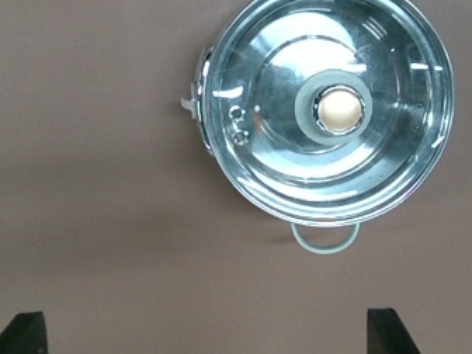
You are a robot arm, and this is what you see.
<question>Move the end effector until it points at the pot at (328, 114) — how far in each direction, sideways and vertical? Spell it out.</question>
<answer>right by nine centimetres, then up by three centimetres</answer>
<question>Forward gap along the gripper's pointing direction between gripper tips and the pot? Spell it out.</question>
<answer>thirty-one centimetres</answer>
